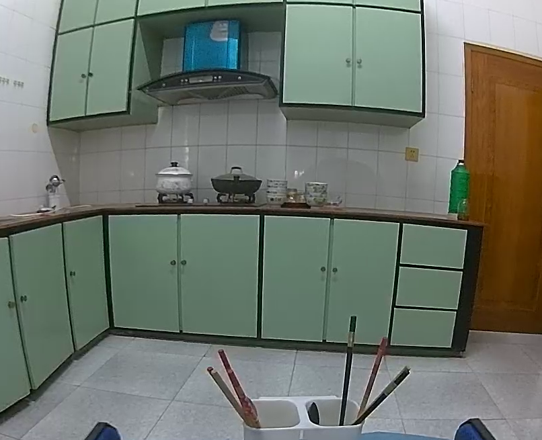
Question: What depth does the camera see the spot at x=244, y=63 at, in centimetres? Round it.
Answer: 260 centimetres.

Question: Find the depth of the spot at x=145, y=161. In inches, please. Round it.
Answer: 110 inches.

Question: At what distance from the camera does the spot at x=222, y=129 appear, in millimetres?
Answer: 2714 millimetres.

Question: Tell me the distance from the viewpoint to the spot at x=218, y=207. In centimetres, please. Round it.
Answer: 224 centimetres.

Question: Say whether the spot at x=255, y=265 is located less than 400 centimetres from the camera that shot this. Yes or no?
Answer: Yes.

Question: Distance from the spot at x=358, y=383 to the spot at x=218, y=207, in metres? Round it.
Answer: 1.18 metres.

